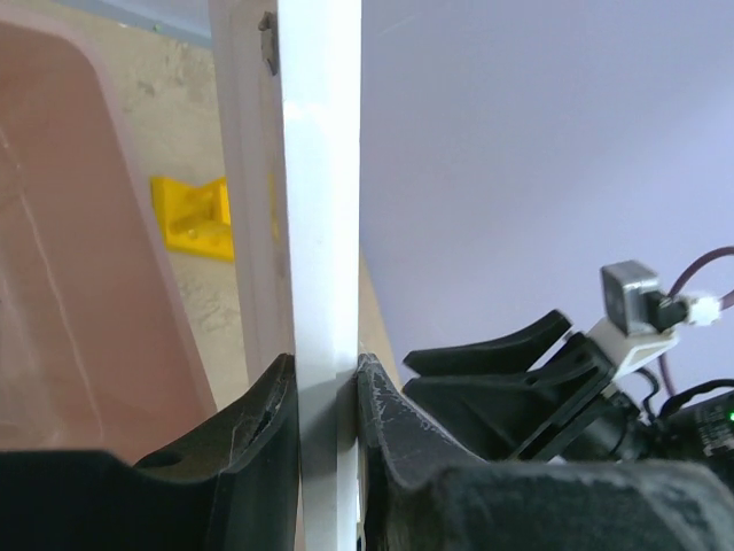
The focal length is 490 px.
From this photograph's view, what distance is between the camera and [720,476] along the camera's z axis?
0.954 feet

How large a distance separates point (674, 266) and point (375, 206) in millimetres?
485

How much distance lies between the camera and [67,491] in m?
0.031

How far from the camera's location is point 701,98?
676 mm

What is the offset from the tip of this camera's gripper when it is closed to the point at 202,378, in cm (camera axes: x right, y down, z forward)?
(-9.9, 4.2, 17.8)

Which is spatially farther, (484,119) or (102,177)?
(484,119)

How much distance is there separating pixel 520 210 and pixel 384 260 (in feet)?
0.835

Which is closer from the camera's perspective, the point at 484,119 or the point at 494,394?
the point at 494,394

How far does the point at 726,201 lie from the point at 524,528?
2.708ft

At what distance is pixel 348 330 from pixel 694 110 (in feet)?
2.524

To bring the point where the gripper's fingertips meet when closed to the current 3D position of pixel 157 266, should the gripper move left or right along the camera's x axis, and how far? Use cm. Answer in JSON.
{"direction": "left", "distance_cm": 12.5}

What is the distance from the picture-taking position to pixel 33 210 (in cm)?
35.2

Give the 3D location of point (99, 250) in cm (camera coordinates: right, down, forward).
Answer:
(-18.4, -1.7, 33.4)

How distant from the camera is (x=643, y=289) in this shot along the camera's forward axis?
1.013 feet

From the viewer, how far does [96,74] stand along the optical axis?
30.4 centimetres

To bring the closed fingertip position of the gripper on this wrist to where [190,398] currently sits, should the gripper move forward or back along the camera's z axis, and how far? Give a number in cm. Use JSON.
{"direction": "forward", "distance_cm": 17.6}

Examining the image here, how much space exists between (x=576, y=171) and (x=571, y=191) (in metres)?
0.030

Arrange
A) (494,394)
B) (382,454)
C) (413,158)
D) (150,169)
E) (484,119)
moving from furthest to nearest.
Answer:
(413,158) > (484,119) > (150,169) > (494,394) > (382,454)

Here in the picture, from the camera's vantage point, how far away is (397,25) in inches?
32.82

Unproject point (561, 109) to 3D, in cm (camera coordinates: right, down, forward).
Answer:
(29.4, -25.1, 75.1)

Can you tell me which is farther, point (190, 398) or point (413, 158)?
point (413, 158)

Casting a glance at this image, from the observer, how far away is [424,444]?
0.080 meters

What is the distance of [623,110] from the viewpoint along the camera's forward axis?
28.21 inches

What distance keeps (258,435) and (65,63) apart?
32.0 cm

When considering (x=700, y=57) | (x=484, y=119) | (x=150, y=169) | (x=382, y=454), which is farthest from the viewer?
(x=484, y=119)

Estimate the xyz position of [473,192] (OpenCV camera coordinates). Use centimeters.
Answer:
(17.7, -13.9, 82.8)

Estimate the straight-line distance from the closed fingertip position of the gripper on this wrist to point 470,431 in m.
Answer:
0.211
